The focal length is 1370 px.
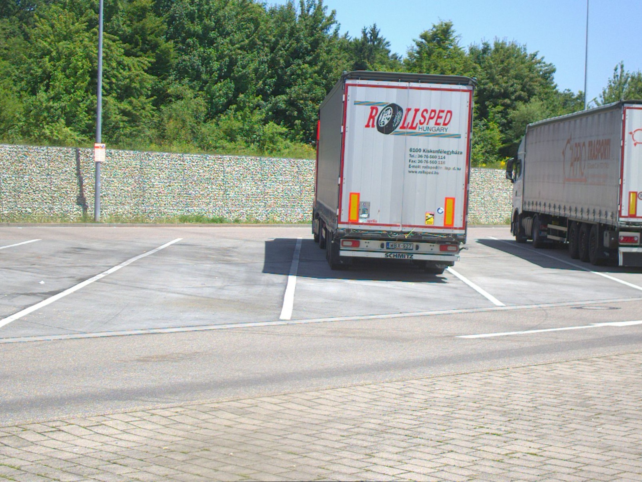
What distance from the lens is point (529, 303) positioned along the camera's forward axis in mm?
23256

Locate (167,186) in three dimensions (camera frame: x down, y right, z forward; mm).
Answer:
(-2008, -5654, 50773)

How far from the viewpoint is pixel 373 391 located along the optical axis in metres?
10.2

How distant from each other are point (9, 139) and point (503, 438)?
41782mm

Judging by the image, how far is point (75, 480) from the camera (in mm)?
6953

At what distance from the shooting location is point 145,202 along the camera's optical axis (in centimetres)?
4995

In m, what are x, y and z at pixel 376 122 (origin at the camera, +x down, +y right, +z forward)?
(-2.27, 1.08, 26.54)

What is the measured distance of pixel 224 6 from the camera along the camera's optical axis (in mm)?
57794

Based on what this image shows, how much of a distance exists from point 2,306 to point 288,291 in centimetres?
579

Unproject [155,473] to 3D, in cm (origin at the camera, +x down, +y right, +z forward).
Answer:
(121, -87, 720)

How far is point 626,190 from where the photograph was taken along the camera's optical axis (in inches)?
1272

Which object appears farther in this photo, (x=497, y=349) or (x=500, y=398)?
(x=497, y=349)

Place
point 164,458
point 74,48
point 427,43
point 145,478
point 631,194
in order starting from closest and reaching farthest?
point 145,478, point 164,458, point 631,194, point 74,48, point 427,43

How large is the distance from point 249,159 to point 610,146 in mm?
21800

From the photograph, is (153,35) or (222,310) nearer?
(222,310)

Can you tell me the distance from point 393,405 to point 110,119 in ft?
142

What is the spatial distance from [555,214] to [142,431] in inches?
1398

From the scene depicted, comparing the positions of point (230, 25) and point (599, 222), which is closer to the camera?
point (599, 222)

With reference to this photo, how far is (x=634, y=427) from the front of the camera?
9.09 m

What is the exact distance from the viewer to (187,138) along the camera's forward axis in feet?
176

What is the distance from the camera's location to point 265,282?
25.0 metres

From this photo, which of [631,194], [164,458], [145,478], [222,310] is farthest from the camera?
[631,194]

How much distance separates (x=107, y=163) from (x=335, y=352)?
3553 centimetres
